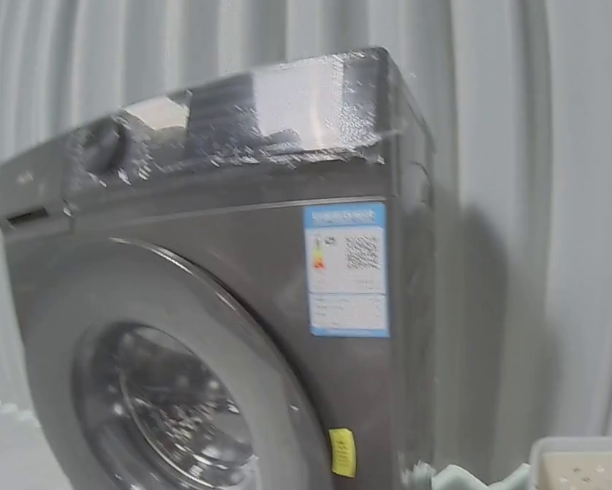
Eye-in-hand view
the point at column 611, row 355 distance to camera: 0.648 m
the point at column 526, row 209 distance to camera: 0.705 m
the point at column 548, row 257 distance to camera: 0.726 m
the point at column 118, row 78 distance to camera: 1.050 m
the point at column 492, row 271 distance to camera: 0.739 m
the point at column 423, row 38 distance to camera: 0.730 m
